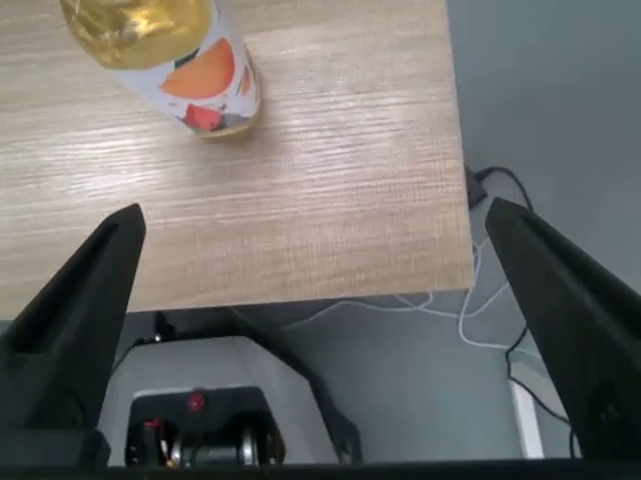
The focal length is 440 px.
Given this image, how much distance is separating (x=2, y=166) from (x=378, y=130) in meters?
0.29

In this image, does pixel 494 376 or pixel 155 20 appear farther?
pixel 494 376

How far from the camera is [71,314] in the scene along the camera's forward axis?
0.08 meters

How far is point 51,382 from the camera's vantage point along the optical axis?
67 mm

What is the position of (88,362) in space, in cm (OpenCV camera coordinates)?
(-4.5, 2.4, 8.1)

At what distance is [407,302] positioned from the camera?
1071mm

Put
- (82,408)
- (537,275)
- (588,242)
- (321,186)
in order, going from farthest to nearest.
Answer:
1. (588,242)
2. (321,186)
3. (537,275)
4. (82,408)

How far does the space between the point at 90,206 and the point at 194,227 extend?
0.08m

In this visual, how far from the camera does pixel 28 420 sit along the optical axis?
0.06 metres

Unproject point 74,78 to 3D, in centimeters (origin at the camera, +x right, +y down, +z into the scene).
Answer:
(-18.8, -12.4, 31.7)

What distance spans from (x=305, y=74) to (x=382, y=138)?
2.81 inches

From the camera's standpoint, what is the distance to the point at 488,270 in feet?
3.48

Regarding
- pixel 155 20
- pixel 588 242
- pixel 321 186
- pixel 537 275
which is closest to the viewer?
pixel 537 275

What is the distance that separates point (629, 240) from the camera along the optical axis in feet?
3.38

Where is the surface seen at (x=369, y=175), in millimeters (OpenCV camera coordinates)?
(33, -45, 310)

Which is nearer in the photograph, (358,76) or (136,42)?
(136,42)

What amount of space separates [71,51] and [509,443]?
3.731 ft

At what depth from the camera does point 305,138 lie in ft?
1.02

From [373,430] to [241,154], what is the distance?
0.93 meters

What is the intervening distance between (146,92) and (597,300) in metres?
0.20

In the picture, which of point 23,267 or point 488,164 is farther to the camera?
point 488,164

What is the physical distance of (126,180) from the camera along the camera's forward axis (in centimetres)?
31.5

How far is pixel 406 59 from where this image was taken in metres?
0.31
